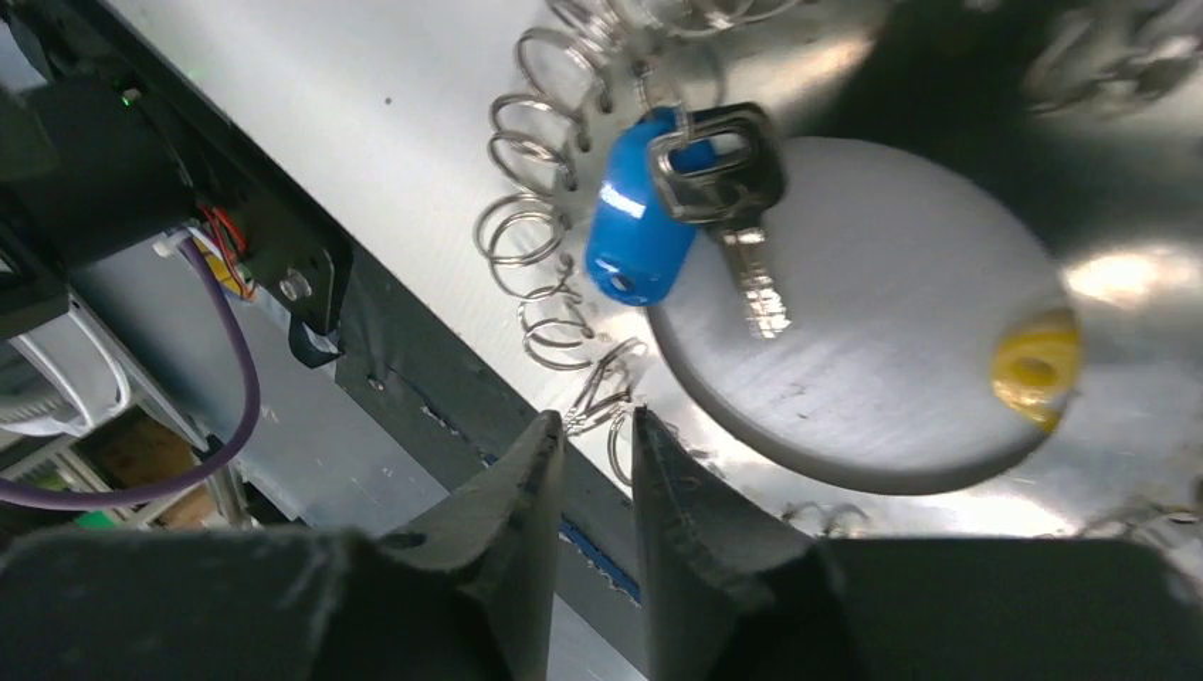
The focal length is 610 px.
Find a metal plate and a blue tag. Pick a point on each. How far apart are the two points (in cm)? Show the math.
Metal plate: at (908, 266), depth: about 10.9 cm
Blue tag: at (640, 241), depth: about 12.2 cm
Offset across the image: about 4.8 cm
Depth offset = 12.2 - 10.9 = 1.3 cm
Total distance = sqrt(offset across the image^2 + depth offset^2) = sqrt(4.8^2 + 1.3^2) = 5.0 cm
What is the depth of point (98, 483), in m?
2.194
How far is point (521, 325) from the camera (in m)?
0.192
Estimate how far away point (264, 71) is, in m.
0.190
